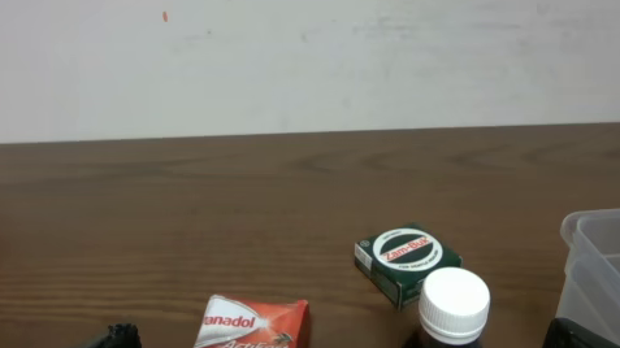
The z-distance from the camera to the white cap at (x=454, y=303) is eighteen centimetres.
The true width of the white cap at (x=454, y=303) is three centimetres.
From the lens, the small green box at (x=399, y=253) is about thirty-four centimetres away.
